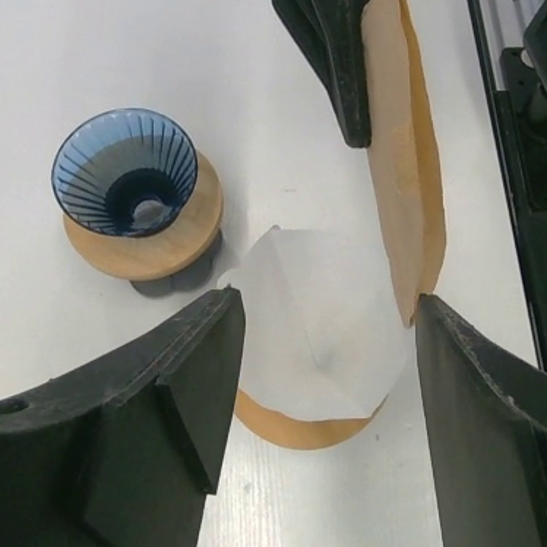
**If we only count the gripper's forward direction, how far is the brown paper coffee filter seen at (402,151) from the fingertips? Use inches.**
Approx. 1.1in.

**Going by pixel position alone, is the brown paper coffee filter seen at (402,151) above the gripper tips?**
Yes.

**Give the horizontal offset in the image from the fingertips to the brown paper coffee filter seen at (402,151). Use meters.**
Right: 0.019m.

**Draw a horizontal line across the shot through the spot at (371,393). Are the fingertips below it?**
No.

